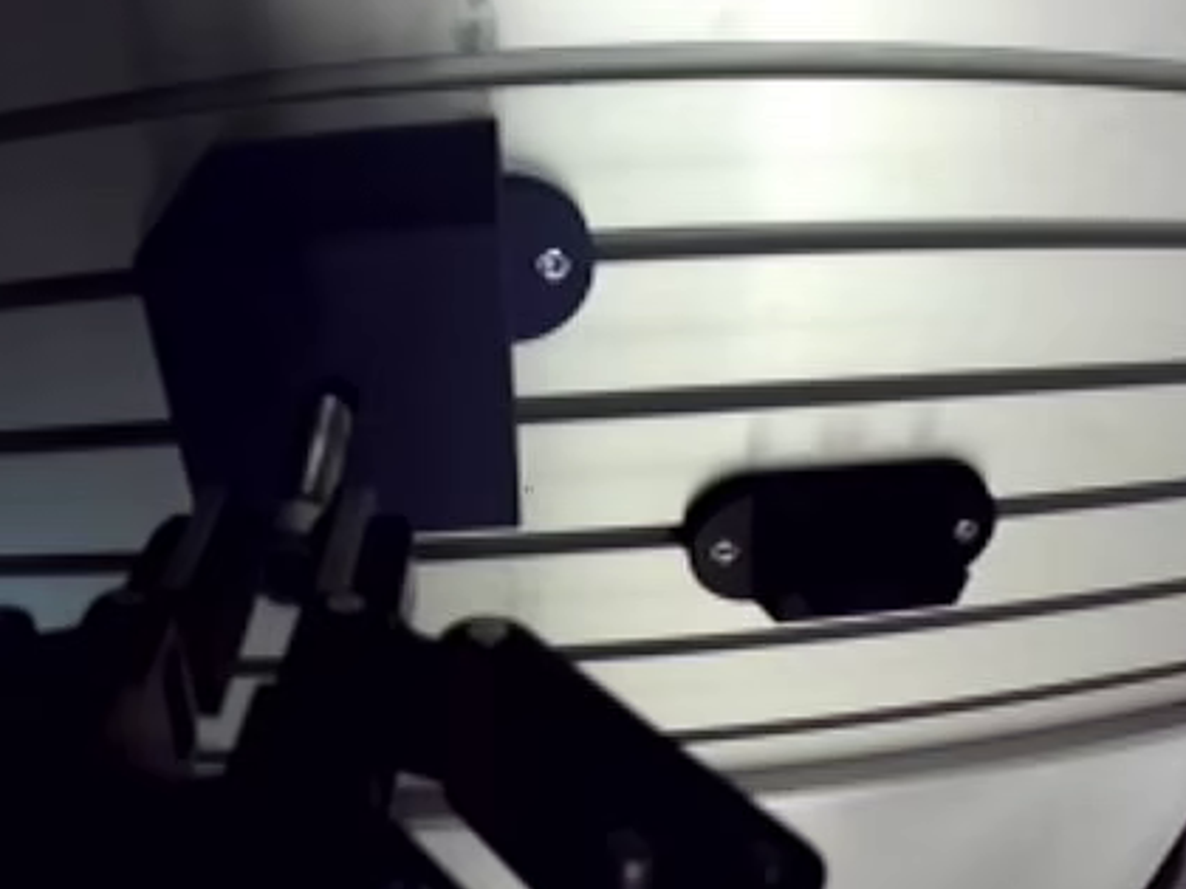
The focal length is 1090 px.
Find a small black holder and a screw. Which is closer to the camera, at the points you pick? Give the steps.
Small black holder: at (825, 540), depth ≈ 31.5 cm
Screw: at (549, 263), depth ≈ 27.5 cm
Depths: 27.5 < 31.5
Closer to the camera: screw
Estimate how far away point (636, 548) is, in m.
0.340
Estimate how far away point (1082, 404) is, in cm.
31.0
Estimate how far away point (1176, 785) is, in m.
0.408
